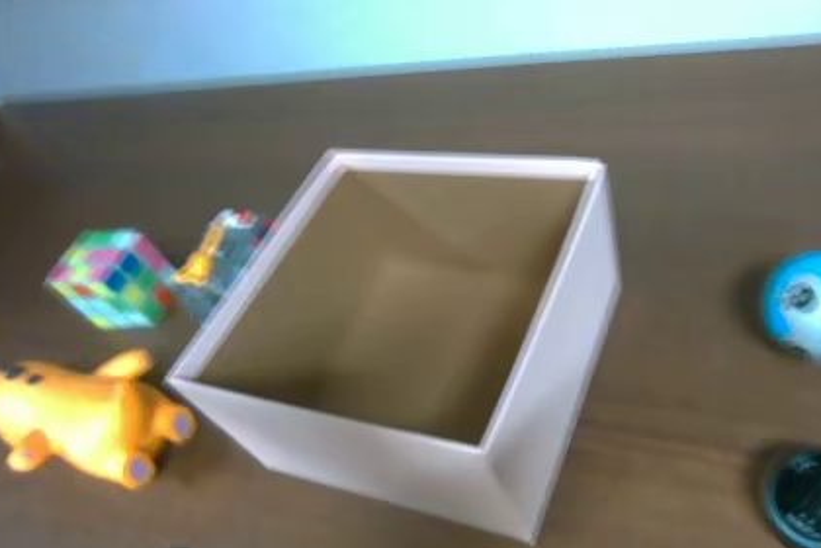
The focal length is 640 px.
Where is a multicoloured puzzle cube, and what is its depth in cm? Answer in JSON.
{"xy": [112, 273], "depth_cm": 48.9}
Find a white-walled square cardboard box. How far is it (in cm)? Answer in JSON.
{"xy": [386, 363], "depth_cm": 43.7}
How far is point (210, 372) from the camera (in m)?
0.354
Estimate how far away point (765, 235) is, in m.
0.431
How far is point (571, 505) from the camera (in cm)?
34.8
